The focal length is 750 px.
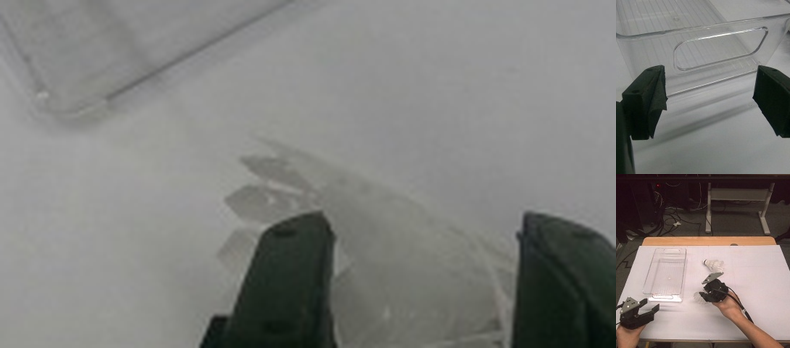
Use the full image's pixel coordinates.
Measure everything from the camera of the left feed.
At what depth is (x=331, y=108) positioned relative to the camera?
0.594 feet

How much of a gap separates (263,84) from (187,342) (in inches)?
2.59

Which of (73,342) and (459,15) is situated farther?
(459,15)

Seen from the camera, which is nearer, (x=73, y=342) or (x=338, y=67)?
(x=73, y=342)

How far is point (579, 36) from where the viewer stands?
188 millimetres

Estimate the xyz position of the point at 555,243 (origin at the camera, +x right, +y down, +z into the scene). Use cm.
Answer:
(3.2, 0.9, 9.5)

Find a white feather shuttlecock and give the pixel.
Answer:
(418, 250)

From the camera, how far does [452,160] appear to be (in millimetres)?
173

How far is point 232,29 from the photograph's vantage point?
0.194 m

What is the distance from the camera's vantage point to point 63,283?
16.3 cm

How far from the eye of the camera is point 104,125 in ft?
0.598

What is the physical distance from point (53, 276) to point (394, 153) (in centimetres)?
8.0

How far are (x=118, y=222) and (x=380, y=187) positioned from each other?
5.8 cm

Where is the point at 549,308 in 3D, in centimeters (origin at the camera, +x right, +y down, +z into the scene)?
(2.9, 1.6, 8.8)

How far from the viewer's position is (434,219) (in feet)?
0.516

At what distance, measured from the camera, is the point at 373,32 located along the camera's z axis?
0.192 meters

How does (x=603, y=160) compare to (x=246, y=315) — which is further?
(x=603, y=160)

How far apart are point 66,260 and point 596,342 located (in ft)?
0.402
